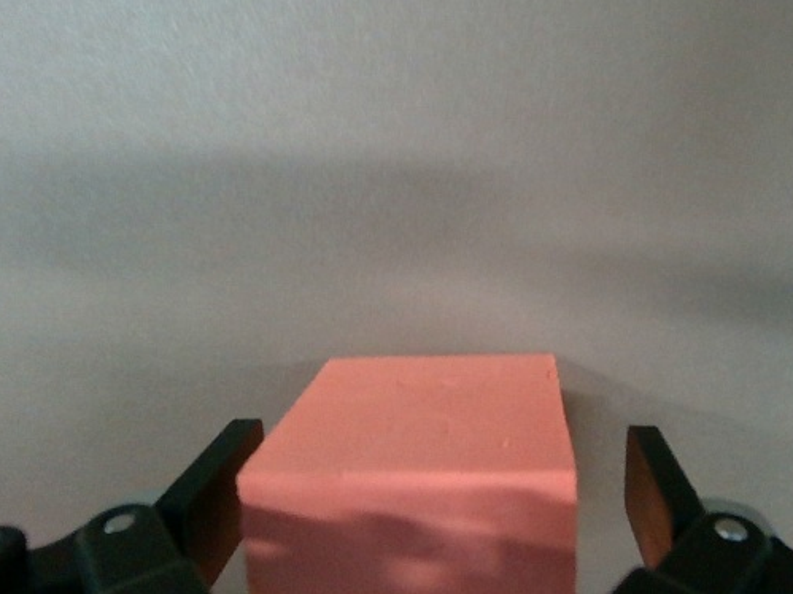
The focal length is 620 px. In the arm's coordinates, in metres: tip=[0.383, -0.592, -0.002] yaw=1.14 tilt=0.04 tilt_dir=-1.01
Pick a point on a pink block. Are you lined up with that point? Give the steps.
Pink block: pixel (413, 477)
Going straight down, the gripper lands at: (447, 450)
Error right in the picture ≈ -0.001 m
Error up in the picture ≈ 0.025 m (as if seen from straight overhead; perspective puts the point's pixel below the landing spot)
Picture right, in the arm's axes = (cos(yaw), sin(yaw)) = (cos(1.14), sin(1.14)) = (0.418, 0.909)
Picture up, in the arm's axes = (-sin(yaw), cos(yaw)) = (-0.909, 0.418)
Move = error right * picture right + error up * picture up = -0.001 * (0.418, 0.909) + 0.025 * (-0.909, 0.418) = (-0.023, 0.010) m
Target = tip + move = (0.383, -0.592) + (-0.023, 0.010) = (0.360, -0.582) m
Distance to move = sqrt((-0.023)^2 + 0.010^2) = 0.025 m
Lined up (within 0.02 m)? 0.025 >= 0.02, so no
